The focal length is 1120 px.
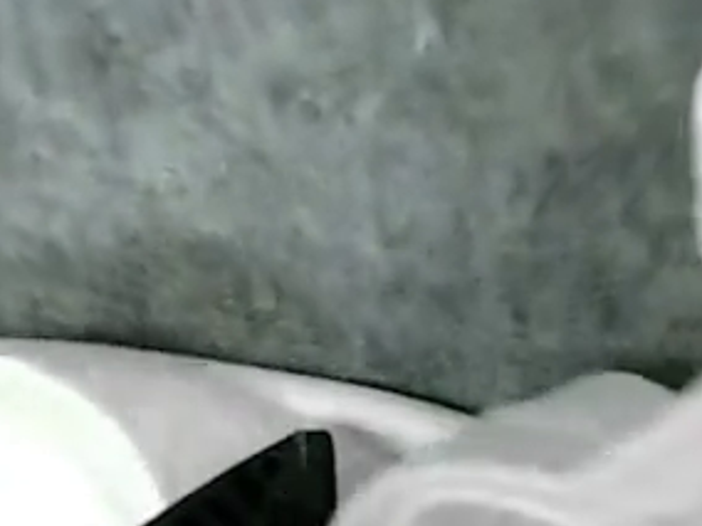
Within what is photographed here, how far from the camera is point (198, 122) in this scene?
0.118 meters

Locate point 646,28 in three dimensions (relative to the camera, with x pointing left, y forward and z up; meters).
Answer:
(-0.027, 0.101, 0.021)

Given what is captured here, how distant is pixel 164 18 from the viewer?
112mm

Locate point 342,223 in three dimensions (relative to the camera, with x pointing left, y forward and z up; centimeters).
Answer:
(0.1, 12.1, 0.4)

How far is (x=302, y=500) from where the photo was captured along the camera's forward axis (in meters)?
0.120

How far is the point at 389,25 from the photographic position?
107 millimetres

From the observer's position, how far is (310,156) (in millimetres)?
117

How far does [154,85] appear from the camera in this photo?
116mm

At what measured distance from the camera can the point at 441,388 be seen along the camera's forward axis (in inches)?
5.15

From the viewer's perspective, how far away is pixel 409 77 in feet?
0.359

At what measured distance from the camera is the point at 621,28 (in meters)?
0.102

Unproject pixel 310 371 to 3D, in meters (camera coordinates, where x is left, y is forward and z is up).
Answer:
(0.005, 0.133, -0.013)
